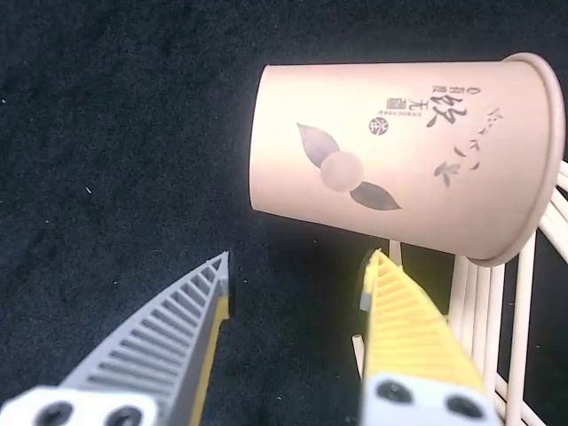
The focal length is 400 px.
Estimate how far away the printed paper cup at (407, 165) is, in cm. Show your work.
Actual span ≈ 5.7 cm
Edges: (402, 63), (411, 243)
Span in pixels = sqrt((411 - 402)^2 + (243 - 63)^2) = 180 px
Distance from the camera = focal length * actual span / span in pixels = 400 * 5.7 / 180 = 12.7 cm
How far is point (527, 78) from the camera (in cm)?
11.3
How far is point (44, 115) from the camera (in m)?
0.179
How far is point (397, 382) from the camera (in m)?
0.078
